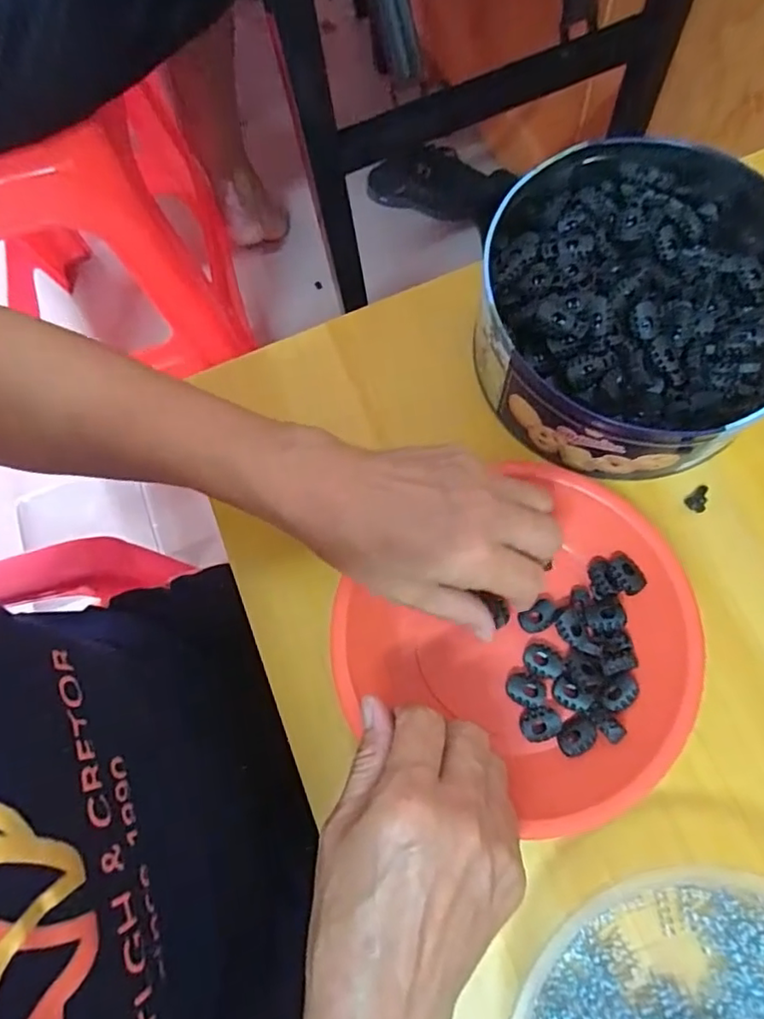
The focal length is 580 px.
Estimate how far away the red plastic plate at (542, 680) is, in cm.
32.8
